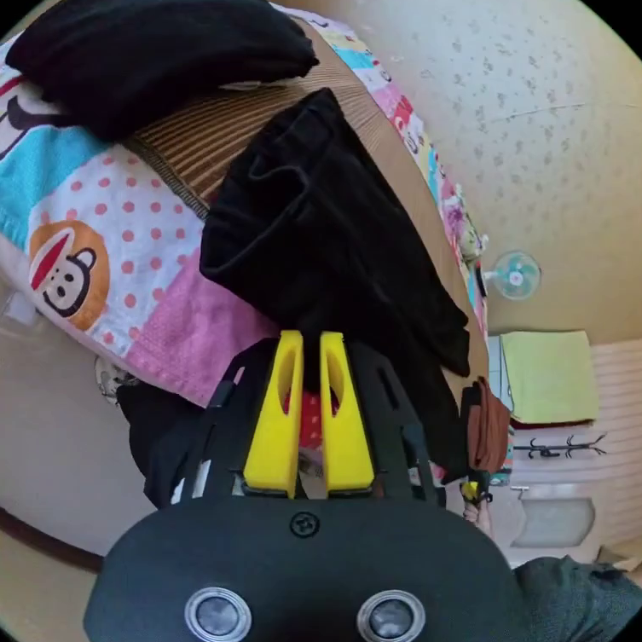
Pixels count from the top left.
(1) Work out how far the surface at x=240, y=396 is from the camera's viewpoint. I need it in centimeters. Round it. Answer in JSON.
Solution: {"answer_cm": 8}
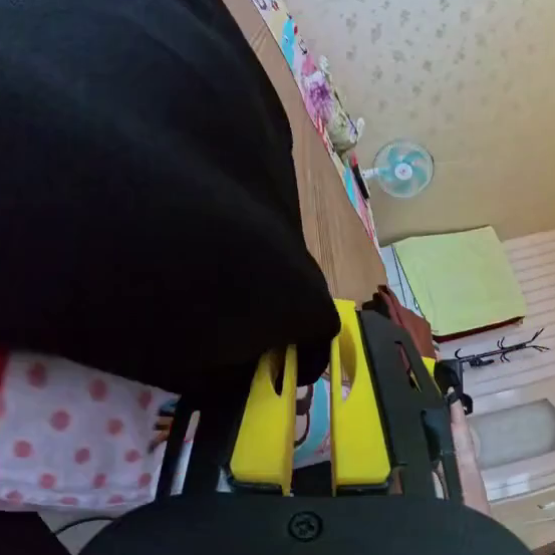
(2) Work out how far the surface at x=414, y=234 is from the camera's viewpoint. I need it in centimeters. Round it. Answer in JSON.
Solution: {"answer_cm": 208}
